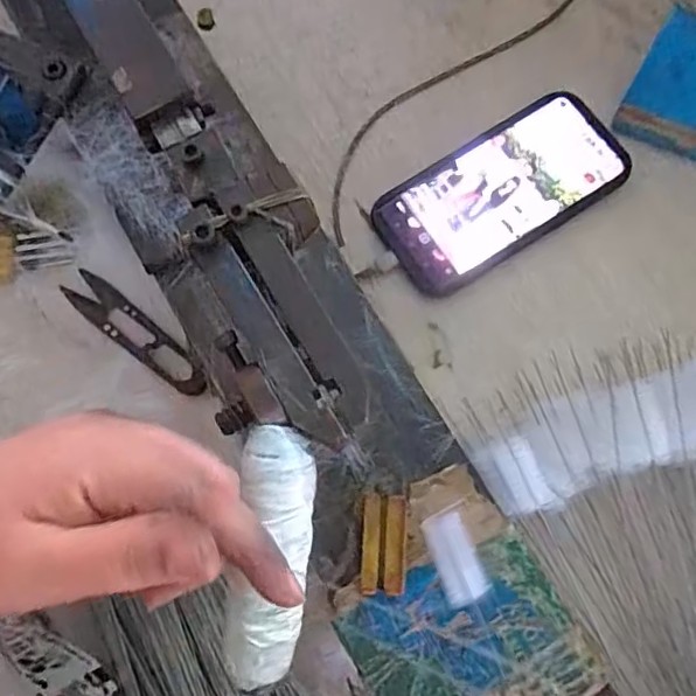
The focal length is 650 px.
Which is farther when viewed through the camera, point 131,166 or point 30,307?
point 30,307

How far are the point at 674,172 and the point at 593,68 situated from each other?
0.095m

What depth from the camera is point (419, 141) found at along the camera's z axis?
45.0cm

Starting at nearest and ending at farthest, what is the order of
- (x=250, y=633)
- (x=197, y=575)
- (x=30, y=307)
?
(x=197, y=575) < (x=250, y=633) < (x=30, y=307)

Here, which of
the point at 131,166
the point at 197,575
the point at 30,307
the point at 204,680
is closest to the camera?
the point at 197,575

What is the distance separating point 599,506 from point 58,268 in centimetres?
37.2

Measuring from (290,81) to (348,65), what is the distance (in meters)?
0.044

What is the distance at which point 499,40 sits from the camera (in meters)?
0.475

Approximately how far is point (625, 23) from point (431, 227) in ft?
0.744

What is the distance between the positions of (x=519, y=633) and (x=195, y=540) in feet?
0.709

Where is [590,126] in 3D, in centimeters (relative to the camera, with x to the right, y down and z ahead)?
(16.6, -15.2, 44.5)

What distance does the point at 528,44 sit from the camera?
0.473m

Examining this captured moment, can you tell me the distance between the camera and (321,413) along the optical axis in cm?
24.9

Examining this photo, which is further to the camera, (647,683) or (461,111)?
(461,111)

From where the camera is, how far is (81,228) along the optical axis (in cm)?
43.3

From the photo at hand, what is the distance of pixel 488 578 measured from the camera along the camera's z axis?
336 mm

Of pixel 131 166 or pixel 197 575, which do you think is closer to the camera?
pixel 197 575

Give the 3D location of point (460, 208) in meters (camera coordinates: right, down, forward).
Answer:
(0.075, -0.093, 0.432)

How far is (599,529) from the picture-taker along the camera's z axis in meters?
0.373

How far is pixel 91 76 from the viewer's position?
406 millimetres

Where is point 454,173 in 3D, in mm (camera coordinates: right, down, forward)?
(72, -118, 437)

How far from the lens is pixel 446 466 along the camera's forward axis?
352mm

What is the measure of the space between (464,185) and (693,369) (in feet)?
0.607
